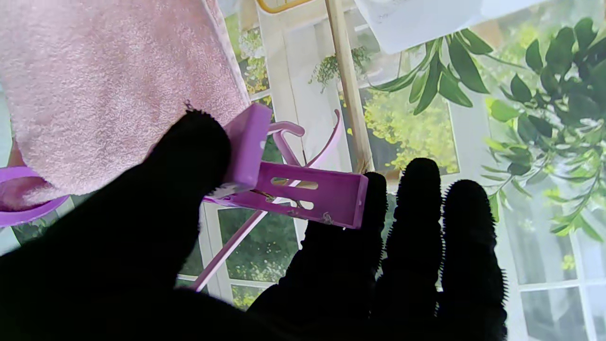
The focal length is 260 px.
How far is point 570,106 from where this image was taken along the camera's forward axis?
1.175 ft

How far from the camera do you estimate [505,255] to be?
16.30 inches

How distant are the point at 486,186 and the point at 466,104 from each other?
5.42 inches

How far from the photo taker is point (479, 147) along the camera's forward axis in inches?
16.34

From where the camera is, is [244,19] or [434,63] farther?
[244,19]

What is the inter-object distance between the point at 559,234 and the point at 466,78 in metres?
0.276

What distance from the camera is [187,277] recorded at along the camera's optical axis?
0.710 m

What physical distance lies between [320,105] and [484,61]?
26.5 cm

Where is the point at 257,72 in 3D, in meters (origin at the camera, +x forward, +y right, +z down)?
(0.519, -0.105, -0.199)

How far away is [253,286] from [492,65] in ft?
2.074

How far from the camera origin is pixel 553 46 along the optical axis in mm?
346

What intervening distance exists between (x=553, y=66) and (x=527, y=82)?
1.32 inches

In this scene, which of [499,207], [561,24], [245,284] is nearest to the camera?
[561,24]

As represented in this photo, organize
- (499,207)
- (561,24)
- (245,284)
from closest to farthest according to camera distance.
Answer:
1. (561,24)
2. (499,207)
3. (245,284)

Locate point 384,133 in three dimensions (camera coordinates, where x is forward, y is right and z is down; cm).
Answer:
(46.4, 13.3, -6.8)

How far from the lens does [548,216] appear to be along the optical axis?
15.43 inches

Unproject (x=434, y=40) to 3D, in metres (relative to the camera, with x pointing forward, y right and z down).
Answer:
(0.396, 0.191, -0.202)

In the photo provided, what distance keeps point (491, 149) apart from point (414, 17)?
0.238 m

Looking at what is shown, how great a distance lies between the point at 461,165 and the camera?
0.429m

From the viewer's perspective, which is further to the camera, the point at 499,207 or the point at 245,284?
the point at 245,284

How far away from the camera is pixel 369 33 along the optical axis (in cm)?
42.3

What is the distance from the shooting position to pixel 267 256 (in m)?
0.578
